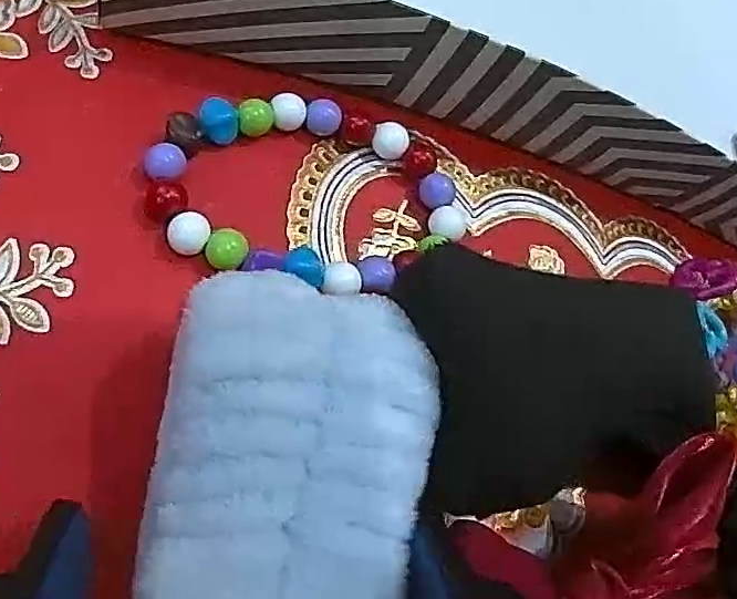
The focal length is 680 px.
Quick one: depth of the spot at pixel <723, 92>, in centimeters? 26.5 centimeters
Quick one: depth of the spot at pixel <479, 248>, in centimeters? 18.1 centimeters
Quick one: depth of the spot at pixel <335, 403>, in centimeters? 10.9 centimeters
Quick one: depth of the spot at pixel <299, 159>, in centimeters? 16.9 centimeters
